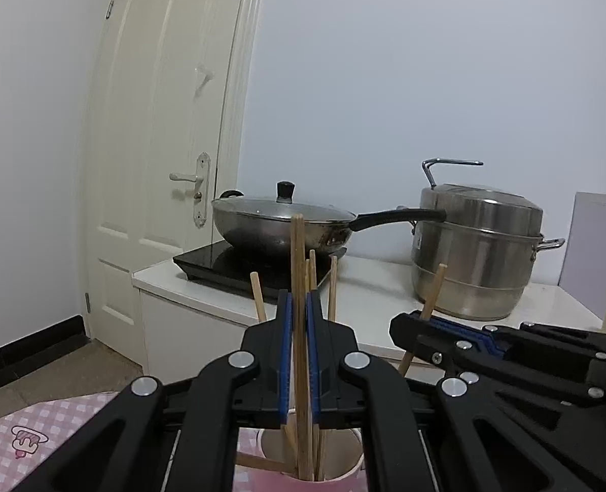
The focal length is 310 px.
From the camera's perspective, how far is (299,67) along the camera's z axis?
2.783 ft

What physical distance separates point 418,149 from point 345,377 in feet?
2.768

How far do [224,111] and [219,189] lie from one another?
262 mm

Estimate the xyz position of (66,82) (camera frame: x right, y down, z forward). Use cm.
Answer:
(-115.0, -76.1, 103.4)

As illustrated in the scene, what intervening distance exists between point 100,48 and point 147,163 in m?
0.747

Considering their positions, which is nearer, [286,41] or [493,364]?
[493,364]

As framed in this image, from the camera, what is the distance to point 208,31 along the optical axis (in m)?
0.901

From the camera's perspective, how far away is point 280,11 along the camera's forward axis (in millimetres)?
822

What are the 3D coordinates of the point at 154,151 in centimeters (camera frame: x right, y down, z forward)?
(-56.3, -35.1, 105.8)

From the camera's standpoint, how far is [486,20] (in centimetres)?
64.5

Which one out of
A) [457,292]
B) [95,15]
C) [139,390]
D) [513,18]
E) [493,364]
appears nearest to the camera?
[139,390]

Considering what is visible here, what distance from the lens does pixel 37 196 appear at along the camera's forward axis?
3.507 feet

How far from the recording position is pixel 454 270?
518mm

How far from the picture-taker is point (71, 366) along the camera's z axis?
1151 mm

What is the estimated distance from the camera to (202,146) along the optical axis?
0.987m

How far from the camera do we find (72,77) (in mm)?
1058

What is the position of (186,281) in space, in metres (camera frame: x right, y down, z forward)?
(-0.223, 0.071, 0.571)

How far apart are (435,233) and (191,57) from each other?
1008mm

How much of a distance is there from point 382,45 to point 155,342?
963 mm

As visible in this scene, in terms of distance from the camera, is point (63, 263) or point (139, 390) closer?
point (139, 390)

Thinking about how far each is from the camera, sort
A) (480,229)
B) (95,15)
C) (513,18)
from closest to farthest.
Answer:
(480,229)
(513,18)
(95,15)

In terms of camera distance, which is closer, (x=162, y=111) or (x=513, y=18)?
(x=513, y=18)

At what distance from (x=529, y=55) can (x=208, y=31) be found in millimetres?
1091
